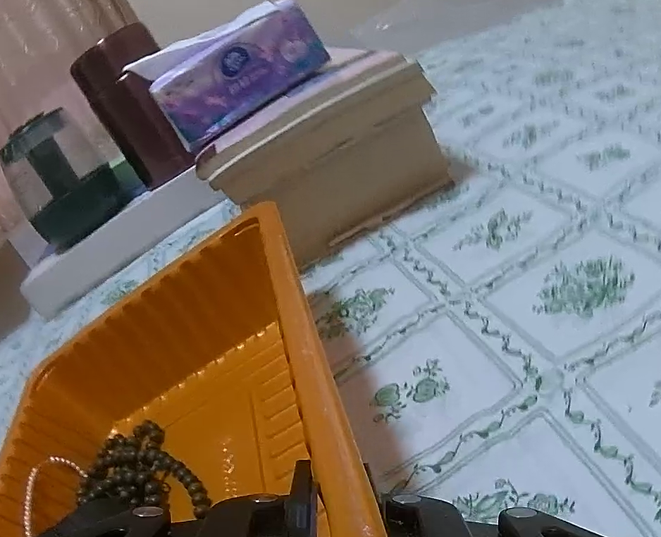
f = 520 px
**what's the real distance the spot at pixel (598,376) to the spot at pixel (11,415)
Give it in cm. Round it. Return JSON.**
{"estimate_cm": 50}

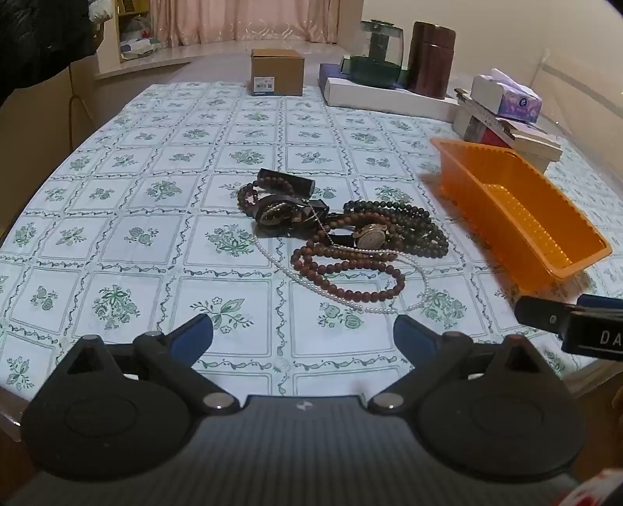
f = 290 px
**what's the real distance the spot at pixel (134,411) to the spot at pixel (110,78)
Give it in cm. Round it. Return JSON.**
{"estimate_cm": 187}

